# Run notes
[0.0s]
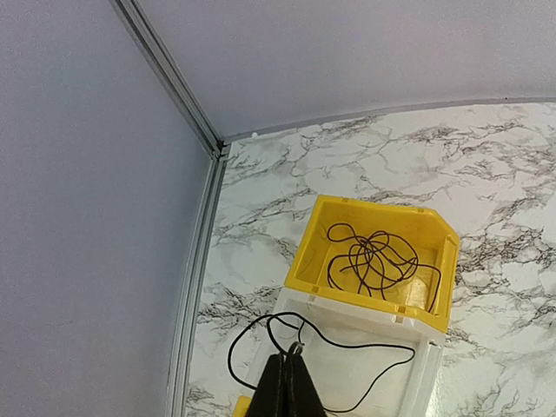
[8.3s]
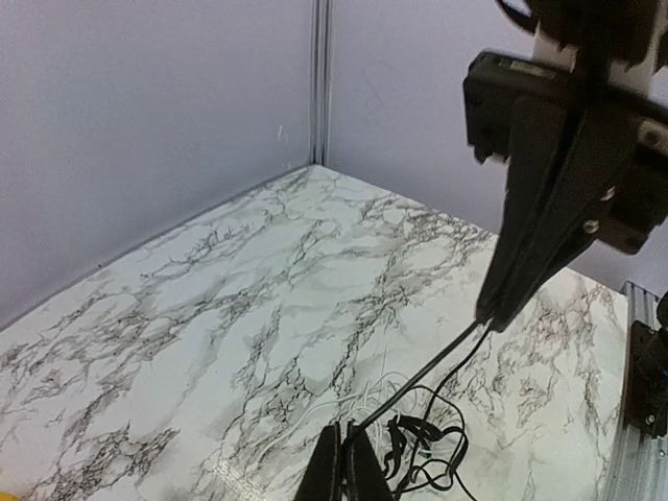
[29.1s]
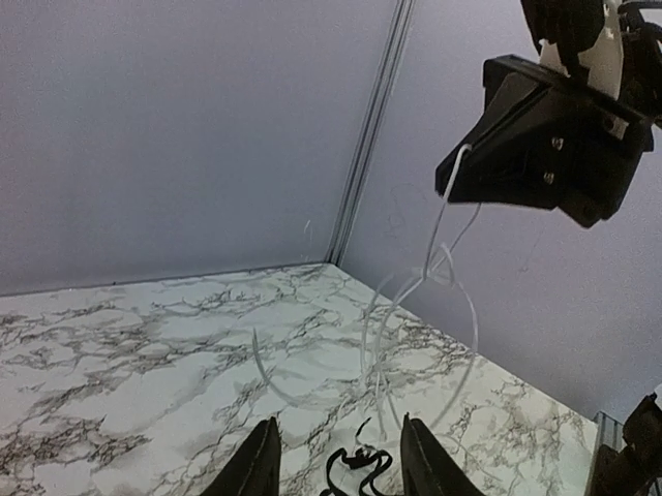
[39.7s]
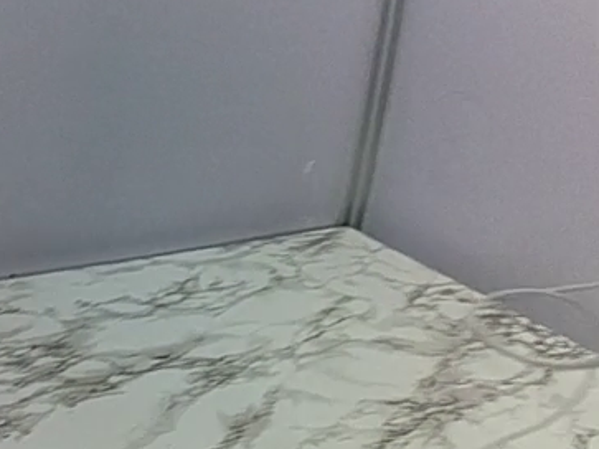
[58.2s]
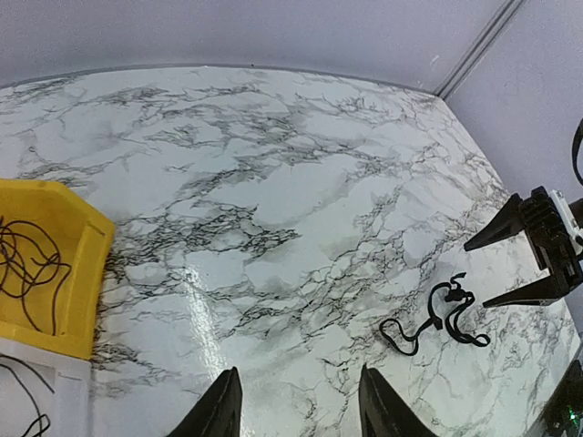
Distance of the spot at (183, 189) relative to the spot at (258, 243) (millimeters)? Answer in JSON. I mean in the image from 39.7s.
{"result_mm": 130}
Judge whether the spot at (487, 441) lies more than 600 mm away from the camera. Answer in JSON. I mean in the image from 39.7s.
{"result": false}
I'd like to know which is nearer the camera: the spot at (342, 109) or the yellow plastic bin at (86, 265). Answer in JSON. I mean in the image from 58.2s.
{"result": "yellow plastic bin at (86, 265)"}
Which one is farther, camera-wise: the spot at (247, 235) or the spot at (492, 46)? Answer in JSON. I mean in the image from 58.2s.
{"result": "spot at (492, 46)"}
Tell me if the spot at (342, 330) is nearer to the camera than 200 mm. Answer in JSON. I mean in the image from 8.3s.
{"result": false}
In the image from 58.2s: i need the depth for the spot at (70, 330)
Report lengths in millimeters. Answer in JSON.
{"result_mm": 171}
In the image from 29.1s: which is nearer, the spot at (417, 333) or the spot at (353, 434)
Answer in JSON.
{"result": "spot at (353, 434)"}
